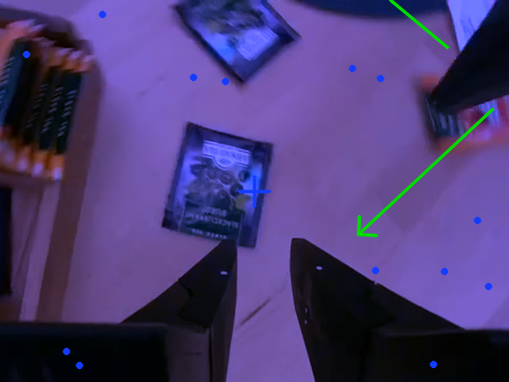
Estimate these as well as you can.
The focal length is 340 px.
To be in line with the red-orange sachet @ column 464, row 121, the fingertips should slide 18.4 centimetres to the right.
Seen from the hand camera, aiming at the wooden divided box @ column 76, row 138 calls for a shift up.
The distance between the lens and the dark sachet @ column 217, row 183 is 23.6 centimetres.
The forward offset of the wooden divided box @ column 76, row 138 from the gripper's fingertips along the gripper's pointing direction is 7.7 centimetres.
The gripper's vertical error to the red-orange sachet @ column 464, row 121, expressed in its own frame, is 1.7 centimetres up.
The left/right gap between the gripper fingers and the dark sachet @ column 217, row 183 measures 1.3 centimetres to the left.
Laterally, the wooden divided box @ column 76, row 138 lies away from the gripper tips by 8.5 centimetres to the left.
